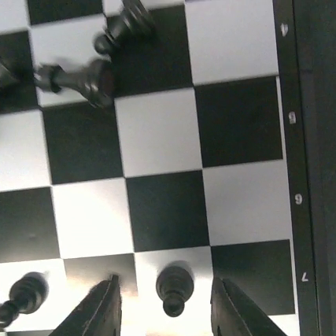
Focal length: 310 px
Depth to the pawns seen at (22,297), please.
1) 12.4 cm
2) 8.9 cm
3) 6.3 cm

1) 12.4 cm

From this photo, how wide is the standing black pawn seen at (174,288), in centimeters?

1.5 cm

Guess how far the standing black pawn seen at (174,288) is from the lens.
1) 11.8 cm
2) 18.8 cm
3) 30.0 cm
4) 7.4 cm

1) 11.8 cm

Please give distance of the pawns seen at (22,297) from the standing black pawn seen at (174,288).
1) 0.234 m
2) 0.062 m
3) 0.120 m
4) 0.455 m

2) 0.062 m

